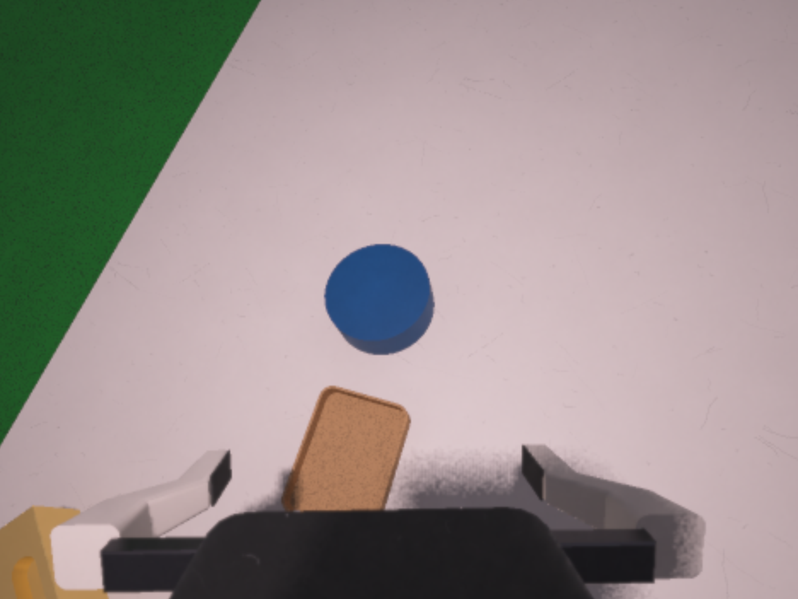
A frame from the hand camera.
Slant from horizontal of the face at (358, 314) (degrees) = 0
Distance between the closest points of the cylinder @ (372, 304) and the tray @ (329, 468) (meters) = 0.025
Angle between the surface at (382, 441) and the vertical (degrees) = 90
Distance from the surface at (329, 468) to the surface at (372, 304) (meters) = 0.089
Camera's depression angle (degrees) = 63
